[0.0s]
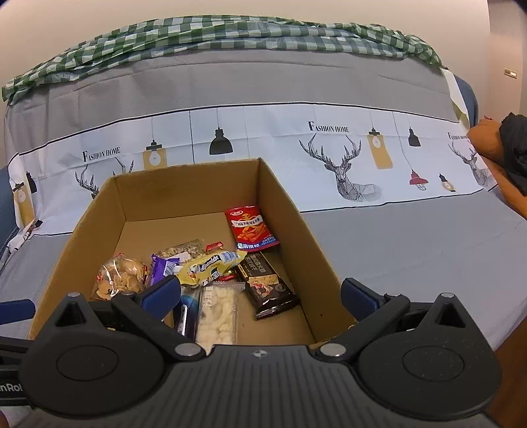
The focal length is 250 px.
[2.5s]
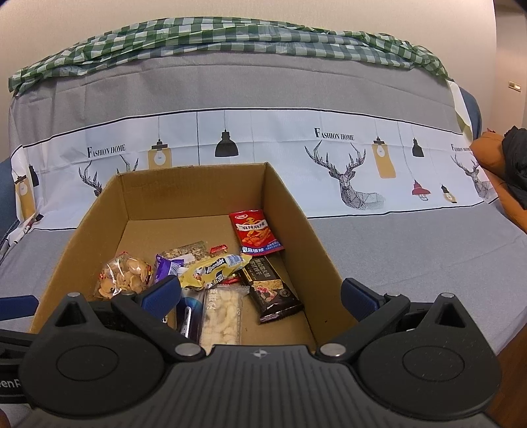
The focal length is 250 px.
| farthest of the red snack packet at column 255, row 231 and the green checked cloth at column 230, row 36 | The green checked cloth. |
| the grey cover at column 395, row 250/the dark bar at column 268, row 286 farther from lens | The grey cover. |
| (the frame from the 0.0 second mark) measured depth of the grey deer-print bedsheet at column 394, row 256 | 0.403 metres. |
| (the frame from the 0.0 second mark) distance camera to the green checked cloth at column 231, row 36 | 0.518 metres. |
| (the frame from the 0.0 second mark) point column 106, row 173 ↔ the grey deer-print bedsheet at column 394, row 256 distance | 0.695 metres. |
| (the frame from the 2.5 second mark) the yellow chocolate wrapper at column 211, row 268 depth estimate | 0.286 metres. |
